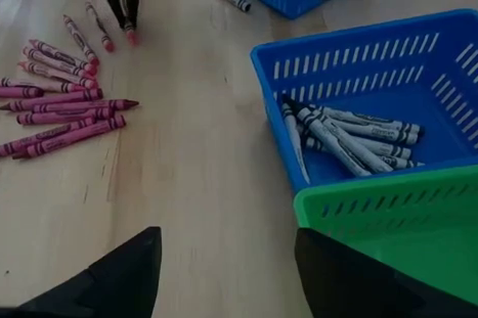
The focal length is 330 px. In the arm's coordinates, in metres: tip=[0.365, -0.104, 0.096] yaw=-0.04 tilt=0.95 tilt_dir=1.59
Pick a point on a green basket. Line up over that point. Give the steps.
Green basket: at (435, 221)
Spot straight below the gripper: (232, 315)
Offset right in the picture: about 0.118 m
Offset up in the picture: about 0.045 m
Picture right, in the arm's axes = (cos(yaw), sin(yaw)) = (cos(-0.04), sin(-0.04)) = (0.999, -0.040)
Picture up, in the arm's axes = (-sin(yaw), cos(yaw)) = (0.040, 0.999)
Move = offset right * picture right + offset up * picture up = 0.118 * (0.999, -0.040) + 0.045 * (0.040, 0.999) = (0.120, 0.040) m
Target = tip + move = (0.365, -0.104) + (0.120, 0.040) = (0.485, -0.064) m
Distance to move = sqrt(0.120^2 + 0.040^2) = 0.126 m
Already lined up (within 0.02 m)? 0.126 >= 0.02, so no
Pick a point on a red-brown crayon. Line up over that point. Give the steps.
Red-brown crayon: at (43, 147)
Spot straight below the gripper: (232, 315)
Offset right in the picture: about -0.141 m
Offset up in the picture: about 0.123 m
Picture right, in the arm's axes = (cos(yaw), sin(yaw)) = (cos(-0.04), sin(-0.04)) = (0.999, -0.040)
Picture up, in the arm's axes = (-sin(yaw), cos(yaw)) = (0.040, 0.999)
Move = offset right * picture right + offset up * picture up = -0.141 * (0.999, -0.040) + 0.123 * (0.040, 0.999) = (-0.136, 0.129) m
Target = tip + move = (0.365, -0.104) + (-0.136, 0.129) = (0.229, 0.025) m
Distance to move = sqrt((-0.136)^2 + 0.129^2) = 0.187 m
Already lined up (within 0.02 m)? 0.187 >= 0.02, so no
